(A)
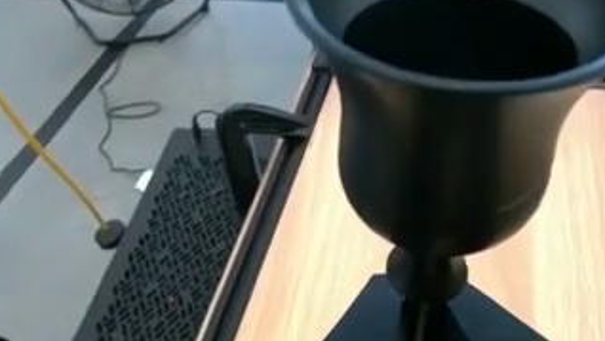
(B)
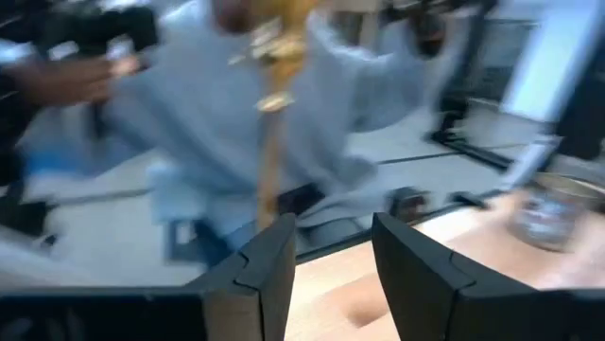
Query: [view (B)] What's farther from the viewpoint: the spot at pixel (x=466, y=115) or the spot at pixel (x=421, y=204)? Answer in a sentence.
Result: That would be the spot at pixel (x=466, y=115).
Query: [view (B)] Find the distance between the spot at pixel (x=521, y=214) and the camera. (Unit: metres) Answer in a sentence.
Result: The depth is 0.45 m.
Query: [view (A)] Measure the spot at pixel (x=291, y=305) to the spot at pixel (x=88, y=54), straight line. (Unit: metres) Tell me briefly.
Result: Best guess: 2.28 m.
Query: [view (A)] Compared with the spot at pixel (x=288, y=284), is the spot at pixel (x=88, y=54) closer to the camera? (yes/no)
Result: no
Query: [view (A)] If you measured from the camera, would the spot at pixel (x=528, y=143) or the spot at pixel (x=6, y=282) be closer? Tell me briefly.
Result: The spot at pixel (x=528, y=143).
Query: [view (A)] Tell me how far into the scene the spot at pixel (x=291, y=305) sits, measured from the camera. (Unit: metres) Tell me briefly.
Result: 0.23 m, roughly.
